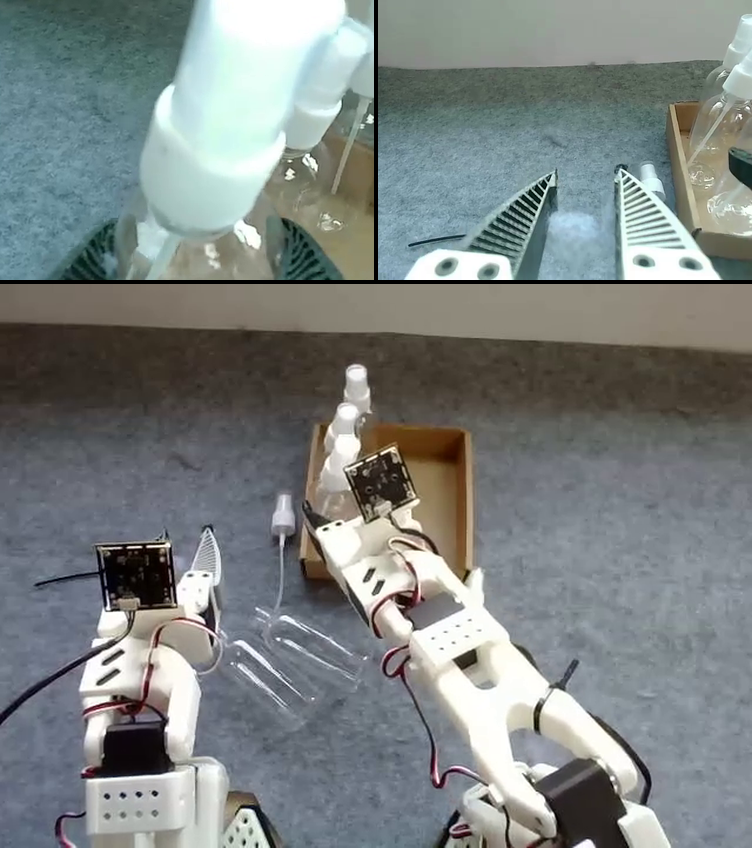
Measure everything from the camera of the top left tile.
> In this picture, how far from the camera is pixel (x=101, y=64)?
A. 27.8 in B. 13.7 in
B
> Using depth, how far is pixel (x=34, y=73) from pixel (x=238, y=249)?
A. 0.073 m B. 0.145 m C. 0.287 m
C
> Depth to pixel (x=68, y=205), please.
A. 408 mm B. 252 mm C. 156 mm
B
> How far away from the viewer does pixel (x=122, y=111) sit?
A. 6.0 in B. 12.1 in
B
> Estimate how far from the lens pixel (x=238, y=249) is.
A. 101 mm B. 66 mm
A
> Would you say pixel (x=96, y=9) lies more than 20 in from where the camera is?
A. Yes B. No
B
